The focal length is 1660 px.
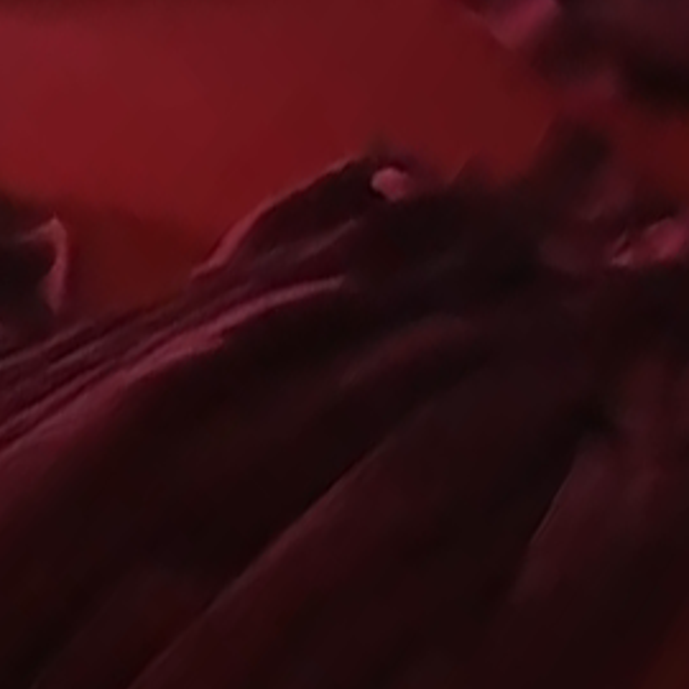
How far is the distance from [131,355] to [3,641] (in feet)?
0.480

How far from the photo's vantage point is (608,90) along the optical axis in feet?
3.505

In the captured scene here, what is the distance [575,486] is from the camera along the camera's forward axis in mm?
692

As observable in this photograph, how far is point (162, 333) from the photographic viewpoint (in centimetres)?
60.4

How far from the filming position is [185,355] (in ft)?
1.909

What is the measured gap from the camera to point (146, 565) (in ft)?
1.693

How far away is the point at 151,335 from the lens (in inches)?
23.97

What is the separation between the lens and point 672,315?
72.0 cm

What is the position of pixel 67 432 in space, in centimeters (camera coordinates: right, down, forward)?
(-9.0, 2.9, 54.0)

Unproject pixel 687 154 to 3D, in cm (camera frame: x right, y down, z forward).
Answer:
(22.0, -12.2, 107.4)

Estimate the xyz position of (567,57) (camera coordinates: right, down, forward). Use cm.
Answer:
(14.5, -18.7, 108.6)

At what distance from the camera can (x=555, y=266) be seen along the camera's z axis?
75.2 cm

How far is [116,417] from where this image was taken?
555 mm
